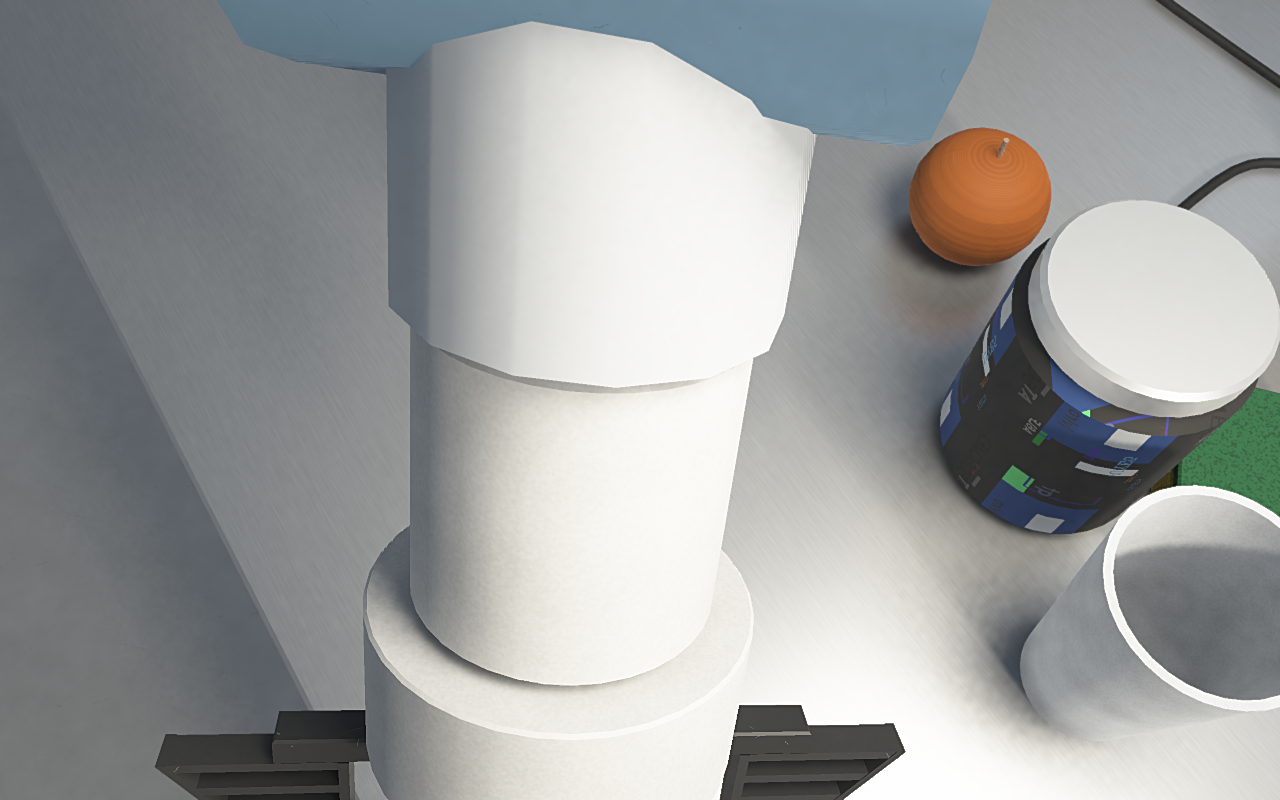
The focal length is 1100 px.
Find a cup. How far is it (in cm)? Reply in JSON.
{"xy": [1176, 609], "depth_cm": 39.4}
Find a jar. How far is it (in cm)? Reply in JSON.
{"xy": [1107, 364], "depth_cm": 35.1}
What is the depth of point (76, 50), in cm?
55.3
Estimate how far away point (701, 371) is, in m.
0.149
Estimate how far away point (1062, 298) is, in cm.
36.2
